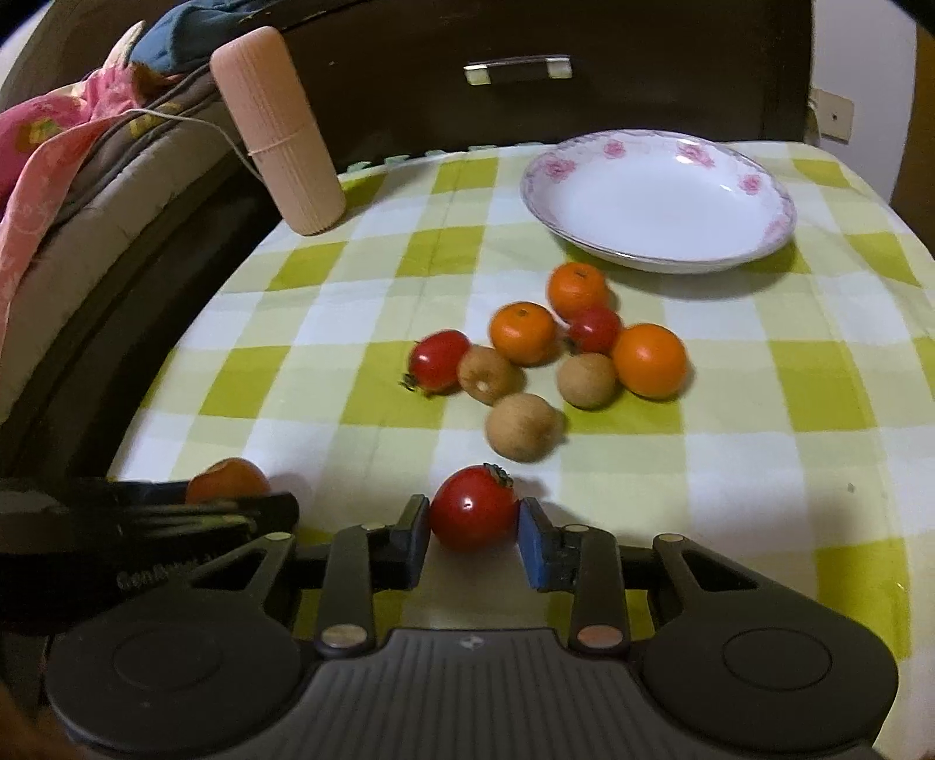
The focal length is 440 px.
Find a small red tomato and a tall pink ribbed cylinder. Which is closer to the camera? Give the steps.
Small red tomato: at (472, 515), depth ≈ 13.1 cm
Tall pink ribbed cylinder: at (280, 135), depth ≈ 26.0 cm
Comparison: 13.1 < 26.0
Closer: small red tomato
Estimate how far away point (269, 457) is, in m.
0.215
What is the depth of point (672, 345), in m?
0.174
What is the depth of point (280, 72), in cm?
22.7
